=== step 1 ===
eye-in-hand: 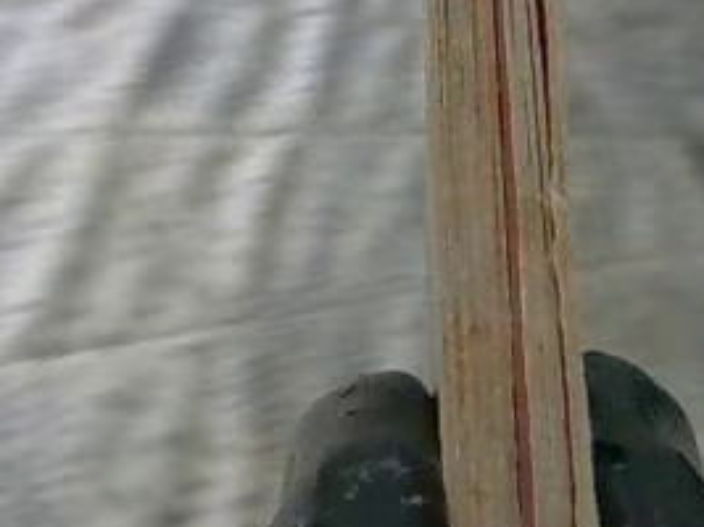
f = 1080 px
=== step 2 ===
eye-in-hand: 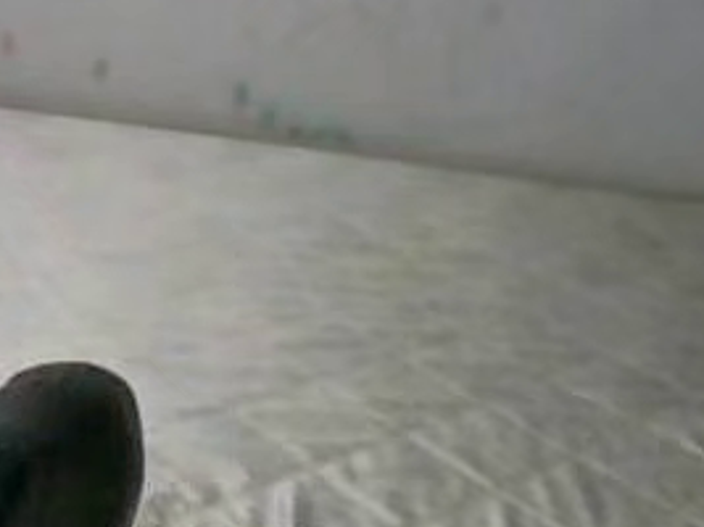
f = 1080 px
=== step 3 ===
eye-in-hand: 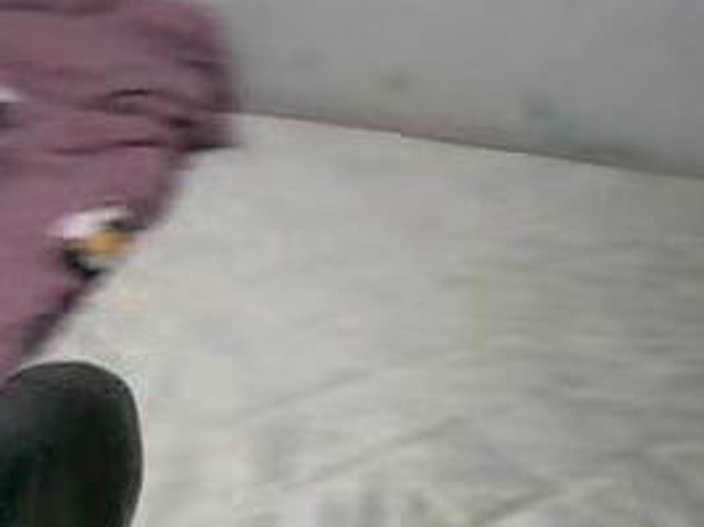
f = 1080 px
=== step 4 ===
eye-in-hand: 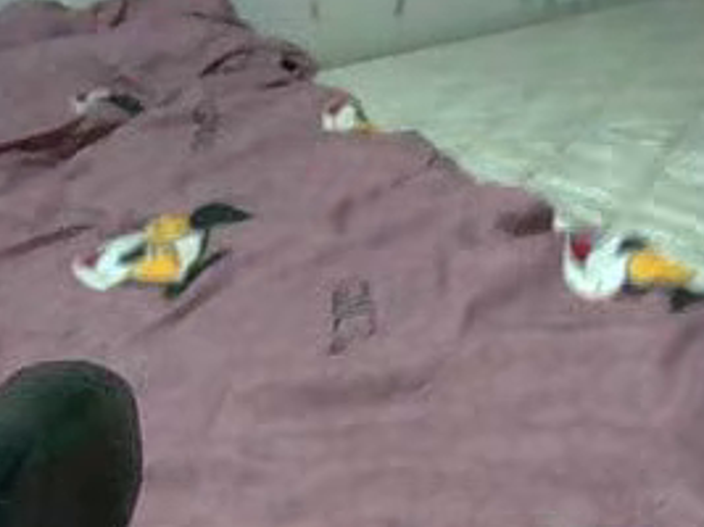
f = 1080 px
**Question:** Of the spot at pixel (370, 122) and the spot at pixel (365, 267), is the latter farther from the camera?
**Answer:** Nope

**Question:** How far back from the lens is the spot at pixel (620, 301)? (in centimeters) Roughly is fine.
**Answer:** 52

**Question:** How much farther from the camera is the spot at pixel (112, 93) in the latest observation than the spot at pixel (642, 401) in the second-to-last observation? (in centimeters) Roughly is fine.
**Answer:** 28

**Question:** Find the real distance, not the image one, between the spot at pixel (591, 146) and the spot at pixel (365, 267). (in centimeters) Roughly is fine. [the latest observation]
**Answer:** 32

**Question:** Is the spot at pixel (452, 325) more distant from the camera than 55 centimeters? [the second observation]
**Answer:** Yep

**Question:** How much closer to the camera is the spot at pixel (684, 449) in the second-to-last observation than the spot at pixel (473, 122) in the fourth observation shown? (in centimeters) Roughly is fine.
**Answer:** 22

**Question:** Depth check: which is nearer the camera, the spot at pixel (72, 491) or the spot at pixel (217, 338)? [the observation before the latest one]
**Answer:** spot at pixel (72, 491)

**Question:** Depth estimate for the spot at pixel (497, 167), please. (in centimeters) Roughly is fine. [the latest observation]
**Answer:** 86

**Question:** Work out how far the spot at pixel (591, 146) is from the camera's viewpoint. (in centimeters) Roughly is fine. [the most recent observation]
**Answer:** 87

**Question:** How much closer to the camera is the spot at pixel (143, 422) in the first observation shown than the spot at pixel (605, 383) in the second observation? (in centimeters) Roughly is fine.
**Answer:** 62

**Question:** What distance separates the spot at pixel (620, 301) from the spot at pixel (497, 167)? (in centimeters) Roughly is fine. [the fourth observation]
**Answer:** 36

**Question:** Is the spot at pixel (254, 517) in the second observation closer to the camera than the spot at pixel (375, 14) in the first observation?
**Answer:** Nope

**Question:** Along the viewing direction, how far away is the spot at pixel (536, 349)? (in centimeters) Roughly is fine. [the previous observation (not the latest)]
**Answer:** 93

